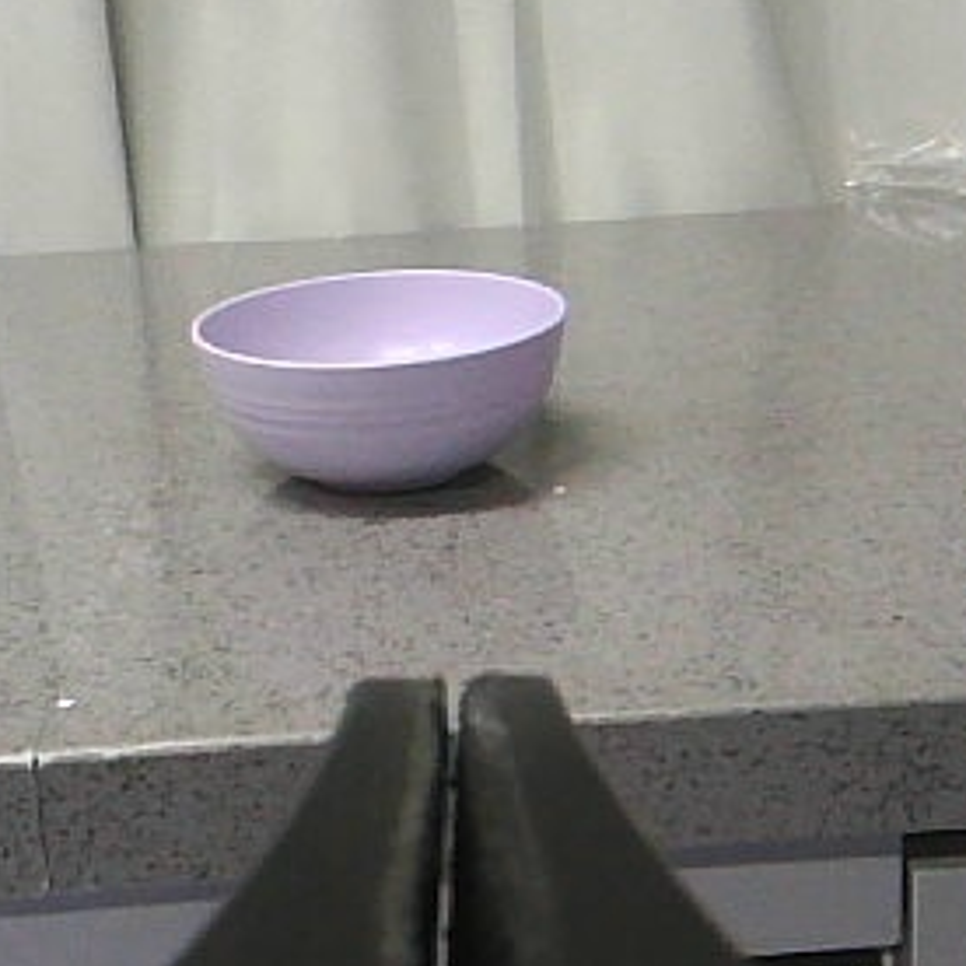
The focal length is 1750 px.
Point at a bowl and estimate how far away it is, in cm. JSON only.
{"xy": [383, 376], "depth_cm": 55.5}
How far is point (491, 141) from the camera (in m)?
1.058
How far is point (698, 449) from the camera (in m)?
0.636
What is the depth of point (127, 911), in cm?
46.2
